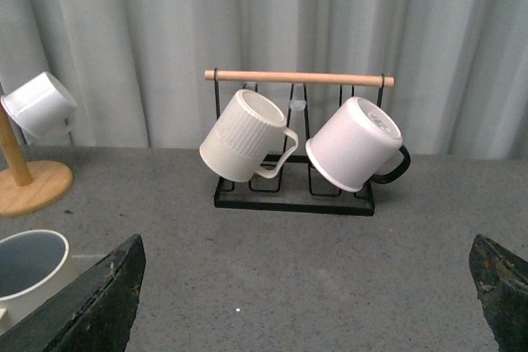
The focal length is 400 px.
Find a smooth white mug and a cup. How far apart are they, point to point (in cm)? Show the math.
Smooth white mug: pixel (360, 136), depth ≈ 45.8 cm
Cup: pixel (250, 128), depth ≈ 47.7 cm
Offset across the image ≈ 12.9 cm
Depth offset = 47.7 - 45.8 = 1.9 cm
Total distance = √(offset across the image² + depth offset²) = √(12.9² + 1.9²) = 13.0 cm
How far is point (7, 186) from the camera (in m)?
0.591
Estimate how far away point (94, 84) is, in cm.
64.2
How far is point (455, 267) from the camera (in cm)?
46.3
